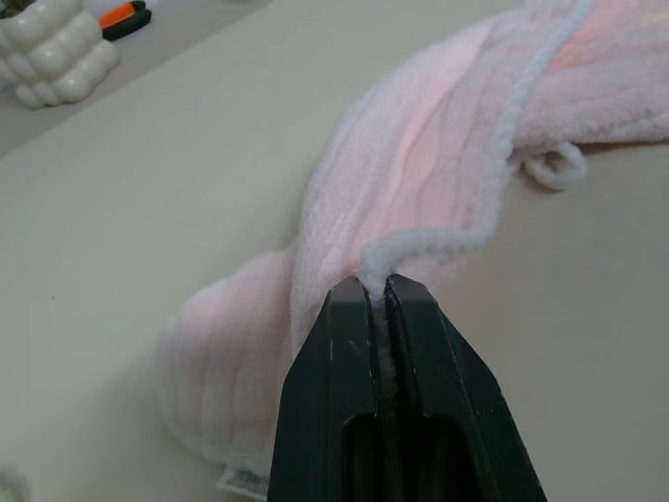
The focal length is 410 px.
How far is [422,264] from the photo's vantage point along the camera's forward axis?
0.367ft

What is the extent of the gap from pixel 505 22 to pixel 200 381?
0.216 m

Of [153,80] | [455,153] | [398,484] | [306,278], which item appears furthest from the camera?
[153,80]

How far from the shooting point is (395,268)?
10.1 cm

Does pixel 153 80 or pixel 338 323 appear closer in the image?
pixel 338 323

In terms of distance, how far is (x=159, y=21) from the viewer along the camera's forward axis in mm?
489

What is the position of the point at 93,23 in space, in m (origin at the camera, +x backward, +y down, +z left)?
(-0.396, -0.224, 0.234)

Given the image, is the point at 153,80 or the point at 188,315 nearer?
the point at 188,315

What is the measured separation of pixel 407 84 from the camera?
0.178 metres

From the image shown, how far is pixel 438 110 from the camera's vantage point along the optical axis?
164 mm

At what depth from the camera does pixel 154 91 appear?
366 mm

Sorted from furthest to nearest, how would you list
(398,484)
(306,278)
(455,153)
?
1. (455,153)
2. (306,278)
3. (398,484)

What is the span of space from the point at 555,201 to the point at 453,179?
0.188 feet

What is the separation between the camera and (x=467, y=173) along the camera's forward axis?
0.139 metres

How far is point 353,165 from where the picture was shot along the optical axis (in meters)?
0.143

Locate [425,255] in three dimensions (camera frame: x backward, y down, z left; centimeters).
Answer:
(-11.1, 0.1, -2.5)

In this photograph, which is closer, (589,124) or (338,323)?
(338,323)

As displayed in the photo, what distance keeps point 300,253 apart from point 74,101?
0.410m

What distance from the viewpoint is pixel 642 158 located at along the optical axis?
165 millimetres

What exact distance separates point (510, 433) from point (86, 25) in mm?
486

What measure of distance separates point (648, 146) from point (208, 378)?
191 mm

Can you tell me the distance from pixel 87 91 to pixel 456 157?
15.75 inches

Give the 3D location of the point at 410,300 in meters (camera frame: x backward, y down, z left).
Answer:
(-0.077, 0.009, -0.014)
